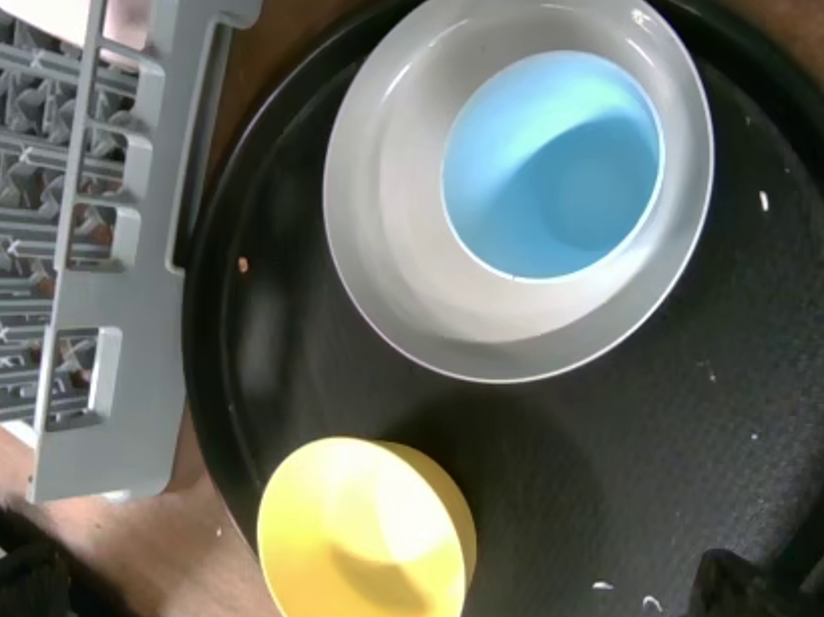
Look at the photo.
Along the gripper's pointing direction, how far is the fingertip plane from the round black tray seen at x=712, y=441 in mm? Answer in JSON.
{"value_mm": 167}
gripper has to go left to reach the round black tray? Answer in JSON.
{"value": false}
